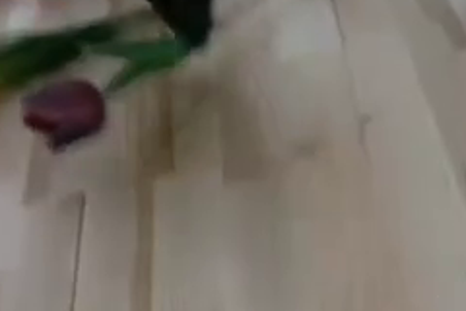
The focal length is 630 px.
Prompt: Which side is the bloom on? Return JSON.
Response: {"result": "left"}

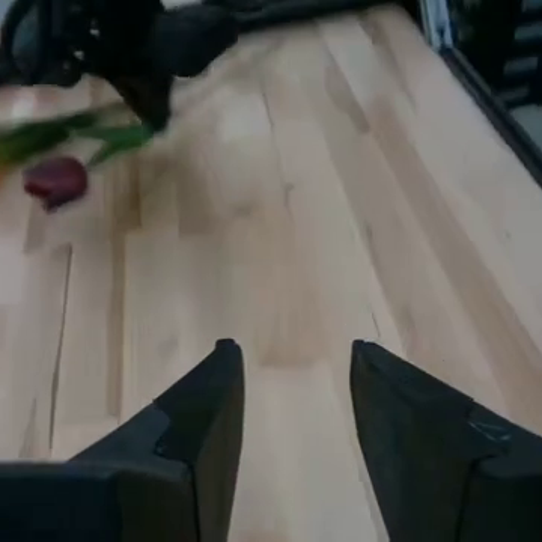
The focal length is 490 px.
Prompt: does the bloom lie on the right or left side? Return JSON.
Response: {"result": "left"}

